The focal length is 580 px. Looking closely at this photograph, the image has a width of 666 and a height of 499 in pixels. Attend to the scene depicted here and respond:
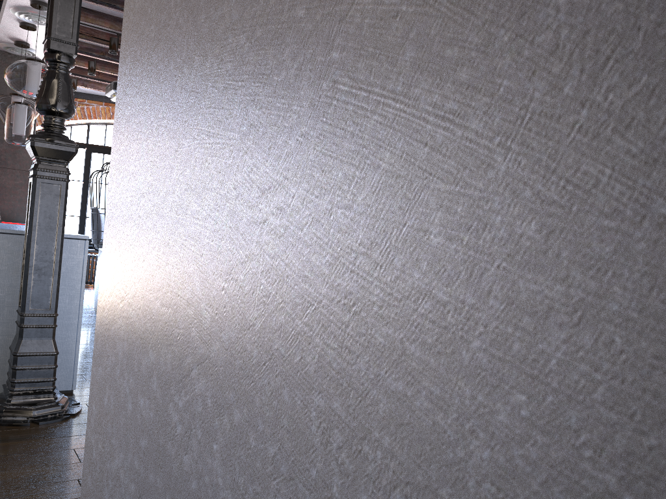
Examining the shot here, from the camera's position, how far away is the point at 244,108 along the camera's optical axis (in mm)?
600

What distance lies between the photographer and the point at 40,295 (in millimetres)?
2667

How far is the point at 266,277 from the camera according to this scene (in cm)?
53

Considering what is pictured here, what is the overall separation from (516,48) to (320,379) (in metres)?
0.27

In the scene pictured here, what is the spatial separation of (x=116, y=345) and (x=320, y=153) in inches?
25.2

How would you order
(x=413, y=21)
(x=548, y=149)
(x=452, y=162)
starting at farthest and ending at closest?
(x=413, y=21), (x=452, y=162), (x=548, y=149)

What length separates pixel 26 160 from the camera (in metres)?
5.49

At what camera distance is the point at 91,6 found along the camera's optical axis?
4873 mm

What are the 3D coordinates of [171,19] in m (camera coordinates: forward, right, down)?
(0.83, -0.23, -0.34)

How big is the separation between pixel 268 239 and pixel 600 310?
329 mm

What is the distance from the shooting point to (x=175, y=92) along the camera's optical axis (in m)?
0.79

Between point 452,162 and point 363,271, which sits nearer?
point 452,162

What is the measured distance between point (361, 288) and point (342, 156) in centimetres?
11

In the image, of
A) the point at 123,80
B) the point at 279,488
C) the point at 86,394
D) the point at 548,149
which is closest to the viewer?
the point at 548,149

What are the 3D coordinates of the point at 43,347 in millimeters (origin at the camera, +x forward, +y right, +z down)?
(2672, -1339, 439)

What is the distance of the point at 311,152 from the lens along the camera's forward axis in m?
0.48

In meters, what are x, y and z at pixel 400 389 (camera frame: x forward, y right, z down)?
(0.37, 0.04, 0.09)

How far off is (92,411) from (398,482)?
86cm

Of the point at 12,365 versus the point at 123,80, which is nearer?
the point at 123,80

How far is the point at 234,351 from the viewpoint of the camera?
1.89 ft

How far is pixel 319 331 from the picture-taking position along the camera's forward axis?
453 mm

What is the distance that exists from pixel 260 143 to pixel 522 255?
33 centimetres

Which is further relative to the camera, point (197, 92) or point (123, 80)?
point (123, 80)
